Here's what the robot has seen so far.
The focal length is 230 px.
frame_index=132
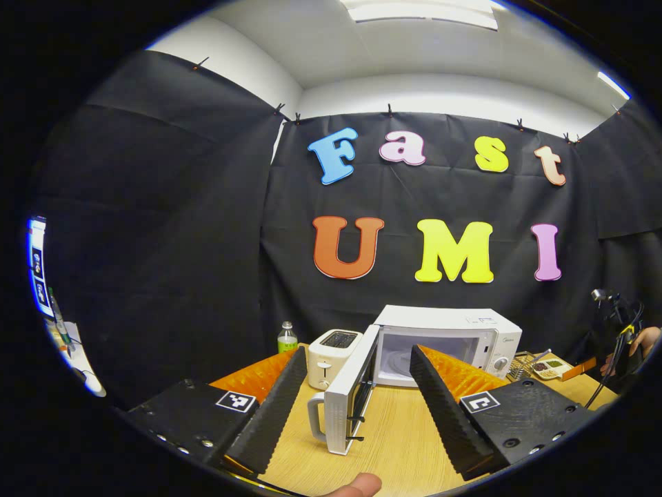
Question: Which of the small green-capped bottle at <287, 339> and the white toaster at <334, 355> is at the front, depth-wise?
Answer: the white toaster

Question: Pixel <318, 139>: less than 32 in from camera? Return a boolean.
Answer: false

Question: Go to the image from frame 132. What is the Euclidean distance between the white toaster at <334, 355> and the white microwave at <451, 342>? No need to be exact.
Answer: 13 in

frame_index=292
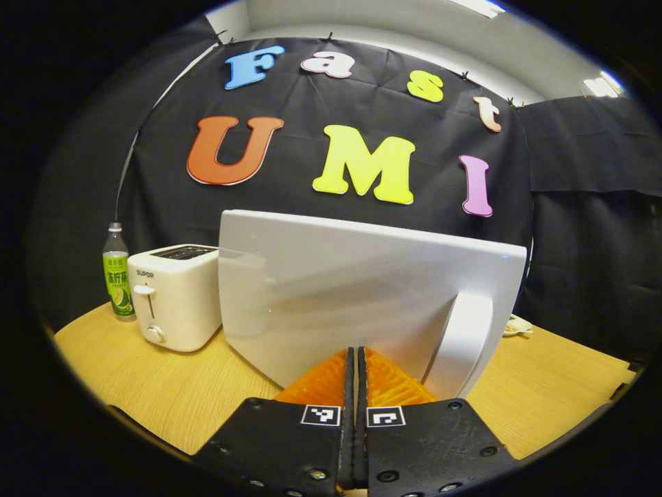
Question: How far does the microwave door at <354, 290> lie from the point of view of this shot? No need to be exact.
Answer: 6 in

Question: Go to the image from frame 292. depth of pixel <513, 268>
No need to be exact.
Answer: 4 in

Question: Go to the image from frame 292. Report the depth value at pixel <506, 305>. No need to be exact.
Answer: 4 in

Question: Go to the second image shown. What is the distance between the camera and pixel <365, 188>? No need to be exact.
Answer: 26 in

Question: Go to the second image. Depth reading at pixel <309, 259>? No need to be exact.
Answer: 7 in

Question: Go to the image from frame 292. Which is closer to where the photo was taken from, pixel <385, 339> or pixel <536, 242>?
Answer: pixel <385, 339>

